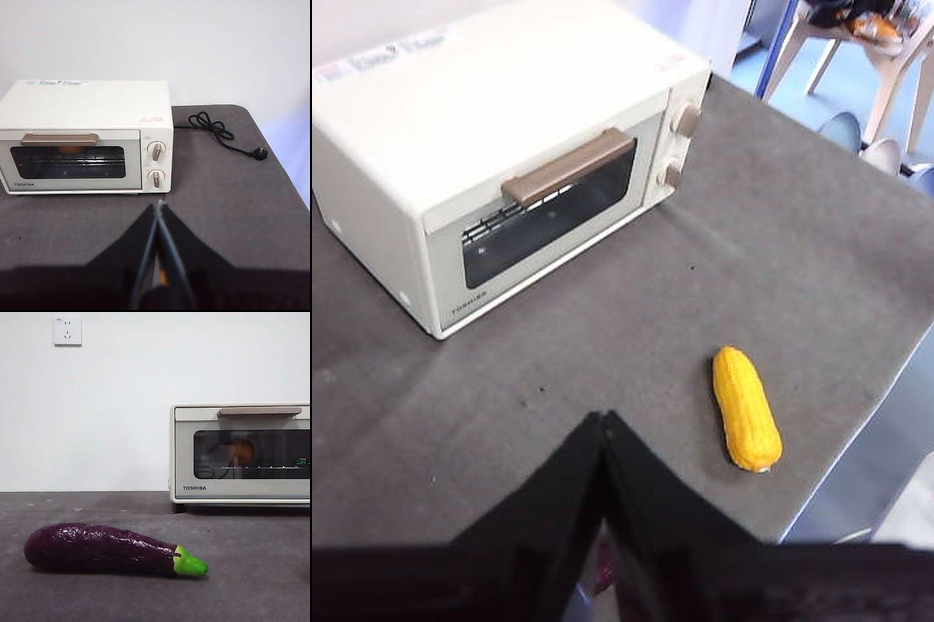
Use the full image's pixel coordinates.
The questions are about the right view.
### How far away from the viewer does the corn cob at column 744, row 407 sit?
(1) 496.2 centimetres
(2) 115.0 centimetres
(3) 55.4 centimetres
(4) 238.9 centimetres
(3) 55.4 centimetres

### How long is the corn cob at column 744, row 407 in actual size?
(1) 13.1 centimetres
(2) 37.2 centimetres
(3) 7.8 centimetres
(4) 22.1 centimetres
(1) 13.1 centimetres

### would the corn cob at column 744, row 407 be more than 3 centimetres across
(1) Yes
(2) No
(1) Yes

